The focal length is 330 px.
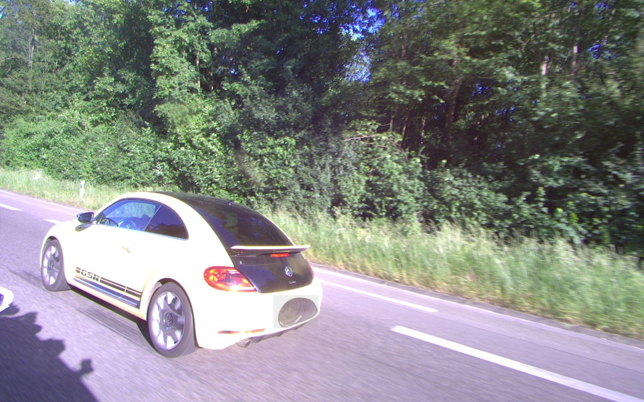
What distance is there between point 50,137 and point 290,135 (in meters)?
22.0

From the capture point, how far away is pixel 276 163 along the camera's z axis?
44.6 feet

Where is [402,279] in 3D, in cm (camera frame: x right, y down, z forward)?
(189, 160, 789)

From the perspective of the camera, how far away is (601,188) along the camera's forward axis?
858 cm

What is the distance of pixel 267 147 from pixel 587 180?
11.3 m

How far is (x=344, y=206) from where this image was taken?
1236 centimetres

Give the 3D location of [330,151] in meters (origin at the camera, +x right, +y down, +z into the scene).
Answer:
(0.28, -2.17, 12.68)

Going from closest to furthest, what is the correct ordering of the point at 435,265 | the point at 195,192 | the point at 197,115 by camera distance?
the point at 435,265
the point at 195,192
the point at 197,115

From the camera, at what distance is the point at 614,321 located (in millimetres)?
5924

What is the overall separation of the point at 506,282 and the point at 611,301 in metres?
1.80

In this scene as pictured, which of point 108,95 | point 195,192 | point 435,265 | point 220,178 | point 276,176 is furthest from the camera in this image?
point 108,95

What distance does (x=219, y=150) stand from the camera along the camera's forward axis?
15813 mm

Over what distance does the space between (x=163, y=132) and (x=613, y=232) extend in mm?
26557

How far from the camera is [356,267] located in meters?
8.61

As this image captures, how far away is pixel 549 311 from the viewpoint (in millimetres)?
6397

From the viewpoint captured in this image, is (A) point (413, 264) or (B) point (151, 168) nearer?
(A) point (413, 264)

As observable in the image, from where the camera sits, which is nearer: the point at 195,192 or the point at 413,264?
the point at 413,264

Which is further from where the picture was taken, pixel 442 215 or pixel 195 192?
pixel 195 192

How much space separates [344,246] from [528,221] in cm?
643

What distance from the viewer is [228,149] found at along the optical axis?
50.0 ft

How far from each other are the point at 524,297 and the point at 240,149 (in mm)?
12734

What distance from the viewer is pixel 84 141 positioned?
931 inches

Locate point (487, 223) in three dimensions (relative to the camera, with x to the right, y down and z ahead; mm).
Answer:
(5036, 387, 10153)
